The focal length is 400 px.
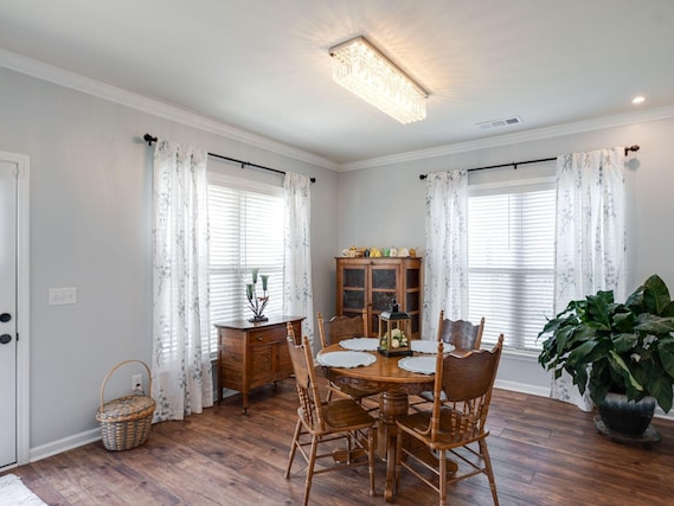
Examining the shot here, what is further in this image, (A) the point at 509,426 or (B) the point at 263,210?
(B) the point at 263,210

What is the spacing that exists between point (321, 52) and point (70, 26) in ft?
4.96

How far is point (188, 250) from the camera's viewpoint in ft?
12.3

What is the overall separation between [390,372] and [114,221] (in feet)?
8.48

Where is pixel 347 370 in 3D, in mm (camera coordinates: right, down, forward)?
(67, 712, 2407)

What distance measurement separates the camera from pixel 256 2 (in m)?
2.18

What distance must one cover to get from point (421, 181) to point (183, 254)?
298 centimetres

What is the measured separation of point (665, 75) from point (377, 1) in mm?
2403

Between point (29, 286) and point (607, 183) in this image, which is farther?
point (607, 183)

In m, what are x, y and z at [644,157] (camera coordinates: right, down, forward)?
(2.91, -0.90, 3.66)

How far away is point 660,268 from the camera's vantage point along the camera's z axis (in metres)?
3.57

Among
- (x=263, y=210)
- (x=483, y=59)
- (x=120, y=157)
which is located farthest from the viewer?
(x=263, y=210)

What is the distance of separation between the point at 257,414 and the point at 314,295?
6.30ft

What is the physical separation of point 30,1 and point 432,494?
3621 millimetres

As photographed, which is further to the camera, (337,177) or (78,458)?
(337,177)

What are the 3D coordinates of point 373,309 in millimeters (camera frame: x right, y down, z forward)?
(460, 705, 4907)

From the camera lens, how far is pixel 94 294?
3.24 metres

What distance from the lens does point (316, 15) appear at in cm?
228

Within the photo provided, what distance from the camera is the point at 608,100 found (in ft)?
11.1

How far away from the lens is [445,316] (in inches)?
183

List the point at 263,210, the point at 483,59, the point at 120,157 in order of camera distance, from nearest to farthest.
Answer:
the point at 483,59 → the point at 120,157 → the point at 263,210

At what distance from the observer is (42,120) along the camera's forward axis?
9.71 ft

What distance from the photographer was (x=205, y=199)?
393 cm
